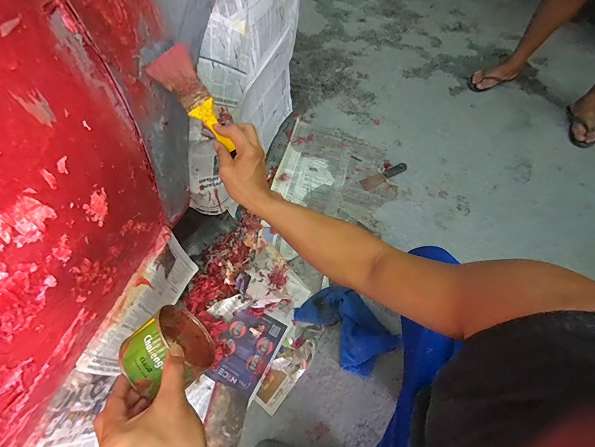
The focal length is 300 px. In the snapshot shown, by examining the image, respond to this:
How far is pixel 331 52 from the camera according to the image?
1.53 meters

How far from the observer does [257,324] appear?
33.31 inches

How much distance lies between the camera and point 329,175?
1.13 m

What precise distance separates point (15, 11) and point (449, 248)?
1.10m

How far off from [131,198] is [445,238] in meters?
0.95

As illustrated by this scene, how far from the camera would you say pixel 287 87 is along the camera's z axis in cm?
110.3

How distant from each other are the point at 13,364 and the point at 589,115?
2142 millimetres

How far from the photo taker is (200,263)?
920mm

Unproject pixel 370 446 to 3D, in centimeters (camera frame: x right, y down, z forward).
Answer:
(17.6, 54.0, 72.1)

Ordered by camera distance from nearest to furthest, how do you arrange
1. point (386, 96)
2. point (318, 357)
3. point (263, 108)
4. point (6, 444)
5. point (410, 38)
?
point (6, 444)
point (318, 357)
point (263, 108)
point (386, 96)
point (410, 38)

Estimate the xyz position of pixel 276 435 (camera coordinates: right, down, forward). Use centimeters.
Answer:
(-5.1, 51.8, 72.4)

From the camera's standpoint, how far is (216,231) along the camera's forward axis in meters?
1.00

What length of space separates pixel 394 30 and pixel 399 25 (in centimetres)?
7.3

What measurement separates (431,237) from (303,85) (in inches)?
35.50

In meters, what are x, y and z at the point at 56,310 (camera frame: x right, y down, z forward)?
(-0.338, 0.123, 0.416)

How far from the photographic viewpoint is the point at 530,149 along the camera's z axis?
123.8cm

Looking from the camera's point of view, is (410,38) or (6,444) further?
(410,38)

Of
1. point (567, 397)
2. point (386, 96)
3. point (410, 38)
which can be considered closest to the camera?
point (567, 397)

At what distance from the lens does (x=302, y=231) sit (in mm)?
459

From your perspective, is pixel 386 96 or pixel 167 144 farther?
pixel 386 96

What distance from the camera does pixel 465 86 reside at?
4.793 ft

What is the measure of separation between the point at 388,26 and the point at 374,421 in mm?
1931
